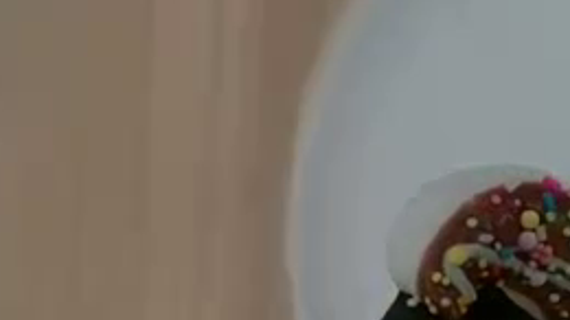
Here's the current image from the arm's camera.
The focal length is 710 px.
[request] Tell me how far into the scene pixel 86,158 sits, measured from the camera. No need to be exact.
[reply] 0.22m
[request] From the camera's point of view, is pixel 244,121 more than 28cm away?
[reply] nope
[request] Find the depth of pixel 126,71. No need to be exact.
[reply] 0.21m
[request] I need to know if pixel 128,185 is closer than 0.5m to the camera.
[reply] yep
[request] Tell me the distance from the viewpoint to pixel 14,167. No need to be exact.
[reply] 0.23m
